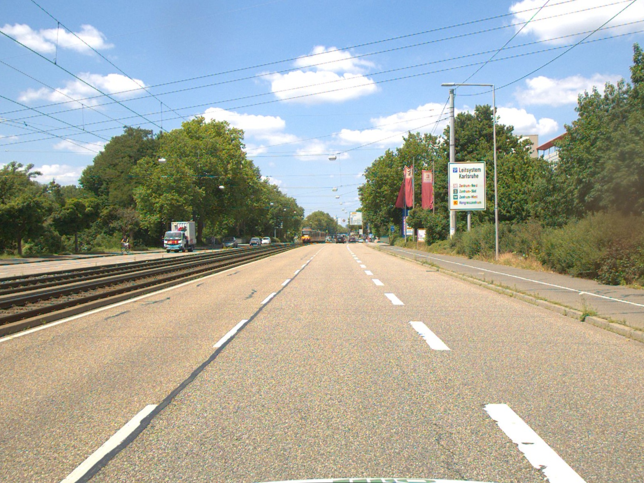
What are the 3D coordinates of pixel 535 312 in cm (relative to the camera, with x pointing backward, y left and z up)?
(-1300, -433, -137)

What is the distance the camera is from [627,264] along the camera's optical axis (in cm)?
1765

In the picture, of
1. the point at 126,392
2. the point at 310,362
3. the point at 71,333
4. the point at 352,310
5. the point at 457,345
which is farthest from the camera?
the point at 352,310

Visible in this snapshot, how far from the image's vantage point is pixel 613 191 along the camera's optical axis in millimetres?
29920

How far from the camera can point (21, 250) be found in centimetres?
5364

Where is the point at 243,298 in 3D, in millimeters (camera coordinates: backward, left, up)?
(-15433, 1841, -1271)

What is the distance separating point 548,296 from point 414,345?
721cm

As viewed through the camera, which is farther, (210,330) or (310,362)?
(210,330)

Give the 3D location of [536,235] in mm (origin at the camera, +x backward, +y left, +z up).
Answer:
(-28508, -9549, 238)

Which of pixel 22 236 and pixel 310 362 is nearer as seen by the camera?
pixel 310 362

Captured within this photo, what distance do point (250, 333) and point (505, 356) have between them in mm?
3844

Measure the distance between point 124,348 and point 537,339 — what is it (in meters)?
5.79

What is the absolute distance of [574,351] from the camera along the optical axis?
8465 millimetres

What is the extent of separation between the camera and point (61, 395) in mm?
6198

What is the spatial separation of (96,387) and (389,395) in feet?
9.58

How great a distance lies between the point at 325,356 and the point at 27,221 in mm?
52152

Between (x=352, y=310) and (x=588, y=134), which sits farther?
(x=588, y=134)

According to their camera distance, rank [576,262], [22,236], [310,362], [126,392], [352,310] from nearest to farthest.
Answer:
[126,392]
[310,362]
[352,310]
[576,262]
[22,236]

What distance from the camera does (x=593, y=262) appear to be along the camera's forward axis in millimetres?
19757

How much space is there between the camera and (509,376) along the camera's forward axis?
22.6ft

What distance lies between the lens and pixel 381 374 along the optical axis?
23.1 ft

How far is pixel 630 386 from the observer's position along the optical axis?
6508 mm

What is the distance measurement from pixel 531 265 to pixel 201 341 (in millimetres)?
19616
